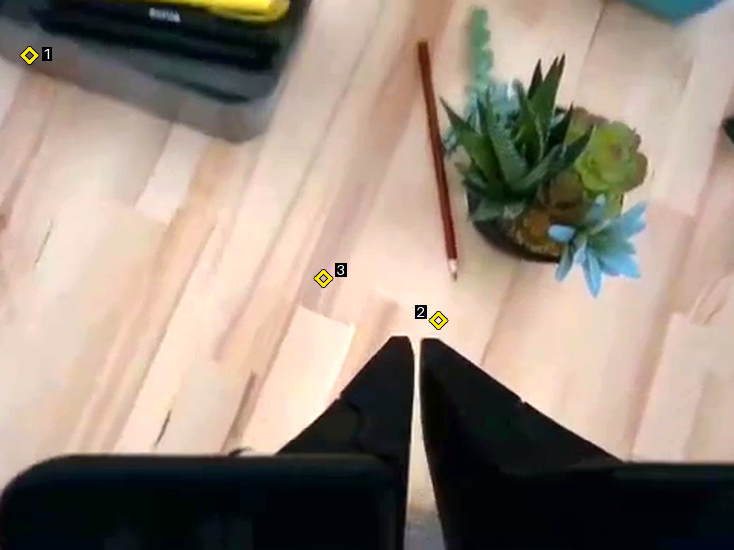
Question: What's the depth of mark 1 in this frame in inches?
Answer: 11.6

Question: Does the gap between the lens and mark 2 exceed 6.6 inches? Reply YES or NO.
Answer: YES.

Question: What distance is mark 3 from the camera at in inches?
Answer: 13.2

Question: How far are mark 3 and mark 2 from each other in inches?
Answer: 3.4

